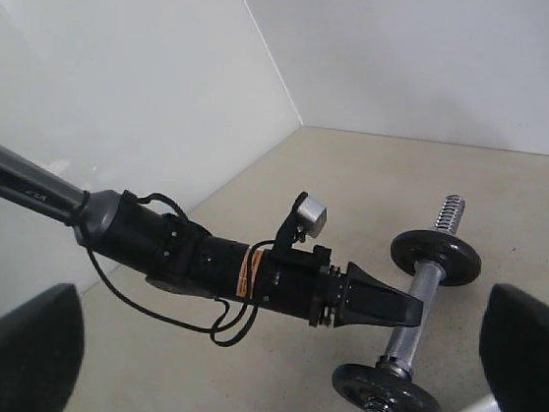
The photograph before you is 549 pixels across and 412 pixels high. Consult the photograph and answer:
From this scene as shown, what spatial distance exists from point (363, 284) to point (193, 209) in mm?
711

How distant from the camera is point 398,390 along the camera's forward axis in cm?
38.1

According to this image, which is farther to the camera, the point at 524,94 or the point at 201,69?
the point at 201,69

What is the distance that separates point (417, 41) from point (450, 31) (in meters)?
0.07

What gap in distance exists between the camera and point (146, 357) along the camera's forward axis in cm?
71.5

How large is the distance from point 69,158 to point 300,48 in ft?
1.59

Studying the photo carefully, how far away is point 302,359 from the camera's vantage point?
57.6cm

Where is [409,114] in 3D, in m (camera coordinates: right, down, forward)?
(0.241, -0.163, 0.856)

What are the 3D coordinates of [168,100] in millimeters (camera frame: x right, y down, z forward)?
(-208, -207, 952)

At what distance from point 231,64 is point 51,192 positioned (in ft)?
2.28

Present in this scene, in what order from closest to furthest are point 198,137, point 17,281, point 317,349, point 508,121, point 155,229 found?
1. point 155,229
2. point 317,349
3. point 508,121
4. point 17,281
5. point 198,137

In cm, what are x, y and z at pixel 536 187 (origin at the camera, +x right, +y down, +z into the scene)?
(35.1, -2.5, 64.5)

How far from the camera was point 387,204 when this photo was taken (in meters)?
0.77

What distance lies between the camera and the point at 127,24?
86.2cm

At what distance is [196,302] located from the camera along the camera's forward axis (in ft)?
2.54

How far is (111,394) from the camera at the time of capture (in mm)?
680

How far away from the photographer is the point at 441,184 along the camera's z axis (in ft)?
2.45

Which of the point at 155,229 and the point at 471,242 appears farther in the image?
the point at 471,242

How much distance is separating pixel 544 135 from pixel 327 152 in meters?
0.44

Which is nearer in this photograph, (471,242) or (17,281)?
(471,242)

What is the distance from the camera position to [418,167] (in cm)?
81.5

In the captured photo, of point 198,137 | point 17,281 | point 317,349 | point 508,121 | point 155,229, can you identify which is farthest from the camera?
point 198,137

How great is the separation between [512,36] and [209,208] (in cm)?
65.7
